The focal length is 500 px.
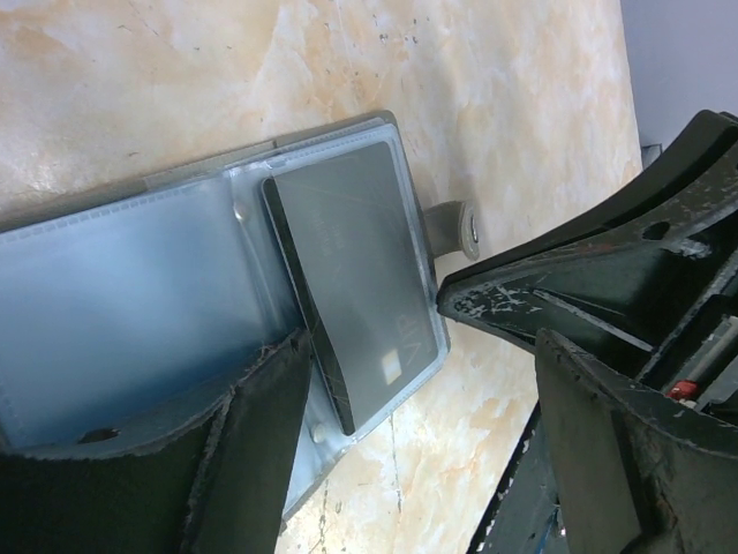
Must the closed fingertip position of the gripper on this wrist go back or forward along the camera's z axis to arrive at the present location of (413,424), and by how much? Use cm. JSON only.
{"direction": "forward", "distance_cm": 5.7}

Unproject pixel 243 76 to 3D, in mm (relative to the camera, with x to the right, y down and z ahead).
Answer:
(-35, -56, 144)

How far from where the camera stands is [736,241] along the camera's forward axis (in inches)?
5.74

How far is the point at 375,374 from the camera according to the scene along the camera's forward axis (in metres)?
0.17

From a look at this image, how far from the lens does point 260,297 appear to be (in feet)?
0.46

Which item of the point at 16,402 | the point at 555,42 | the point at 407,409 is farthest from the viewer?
the point at 555,42

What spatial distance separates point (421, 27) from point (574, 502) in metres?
0.18

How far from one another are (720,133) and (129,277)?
0.601 ft

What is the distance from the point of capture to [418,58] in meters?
0.20

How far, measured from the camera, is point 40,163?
10.9cm

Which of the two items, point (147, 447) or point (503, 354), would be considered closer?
point (147, 447)

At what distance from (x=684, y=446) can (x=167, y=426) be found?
0.08m

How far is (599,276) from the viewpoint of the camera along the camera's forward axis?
6.70 inches

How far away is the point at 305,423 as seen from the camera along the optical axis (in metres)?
0.16

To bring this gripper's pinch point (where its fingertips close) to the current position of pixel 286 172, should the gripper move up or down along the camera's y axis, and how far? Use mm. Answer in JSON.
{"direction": "up", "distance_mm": 49}

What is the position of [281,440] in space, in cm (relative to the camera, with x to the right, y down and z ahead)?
(-2.1, 3.9, 12.2)

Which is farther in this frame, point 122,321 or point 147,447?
point 122,321

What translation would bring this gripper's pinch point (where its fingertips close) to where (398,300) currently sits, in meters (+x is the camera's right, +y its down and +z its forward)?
(-0.005, -0.011, 0.032)

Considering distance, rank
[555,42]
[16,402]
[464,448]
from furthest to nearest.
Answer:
[555,42] → [464,448] → [16,402]

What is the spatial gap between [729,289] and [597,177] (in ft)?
0.83

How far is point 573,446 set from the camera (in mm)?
105

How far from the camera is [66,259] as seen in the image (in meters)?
0.11

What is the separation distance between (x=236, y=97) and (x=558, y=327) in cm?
13.5

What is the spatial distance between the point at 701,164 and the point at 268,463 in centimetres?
16.5

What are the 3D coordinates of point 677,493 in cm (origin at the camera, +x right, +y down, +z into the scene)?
(4.1, 2.9, 6.2)

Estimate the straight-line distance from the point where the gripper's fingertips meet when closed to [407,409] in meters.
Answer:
0.06

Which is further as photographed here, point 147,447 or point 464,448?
point 464,448
